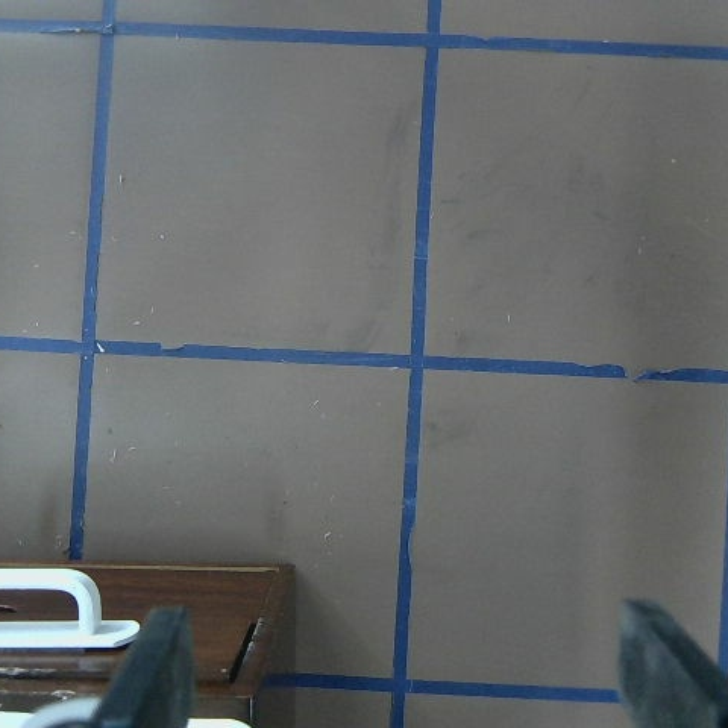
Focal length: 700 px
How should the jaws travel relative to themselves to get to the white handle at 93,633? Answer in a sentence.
To land the fingertips on the white handle at 93,633, translate the gripper 0.153m left, 0.111m down and 0.212m forward.

